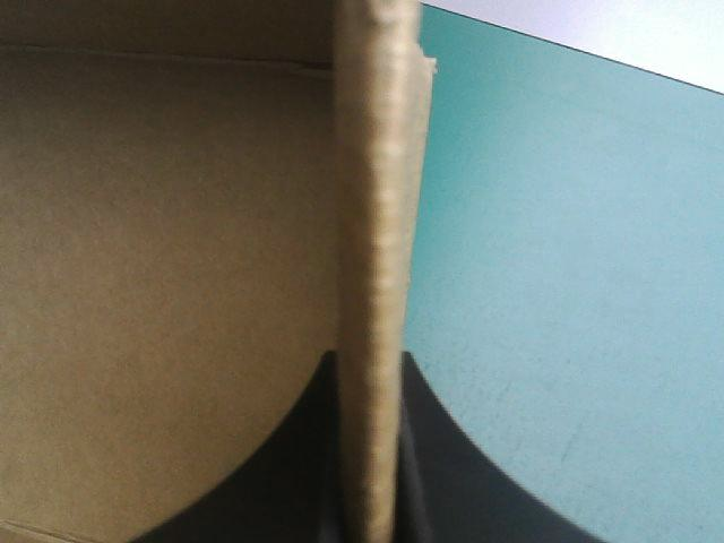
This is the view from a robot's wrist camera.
Q1. Which one is more in the foreground, the point at 199,301 or the point at 587,248? Format: JSON
A1. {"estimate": "point at 199,301"}

Q2. What distance separates the point at 161,505 from the camera, in millimeters? Format: JSON
A2. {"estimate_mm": 200}

Q3. Estimate how far from the lens the point at 558,509 is. I need it in millimeters. Format: JSON
A3. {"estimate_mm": 321}

Q4. Give me the range from the camera to the point at 548,359. I need it in millimeters. Format: JSON
A4. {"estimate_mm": 357}

Q5. How far away does the point at 570,65 sit from the point where this was shot, in millimeters? Format: JSON
A5. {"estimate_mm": 455}

Q6. Let me know the depth of the point at 74,140. I need it in millimeters. Format: JSON
A6. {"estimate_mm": 202}

